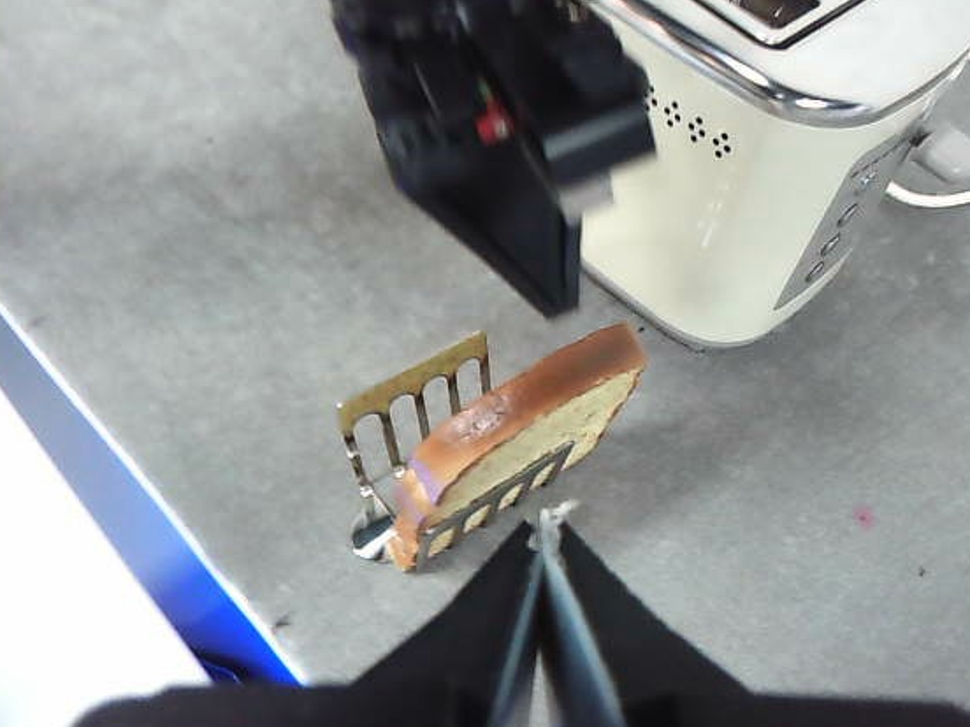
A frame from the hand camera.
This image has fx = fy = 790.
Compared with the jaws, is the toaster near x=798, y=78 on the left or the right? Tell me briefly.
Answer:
Right.
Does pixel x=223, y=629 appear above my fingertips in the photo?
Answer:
No.
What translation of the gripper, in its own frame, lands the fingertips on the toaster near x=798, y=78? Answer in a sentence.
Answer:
Shift 3.8 inches to the right, 2.8 inches up and 8.7 inches forward.
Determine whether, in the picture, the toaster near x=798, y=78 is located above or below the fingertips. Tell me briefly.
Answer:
In the picture, the toaster near x=798, y=78 is above the fingertips.
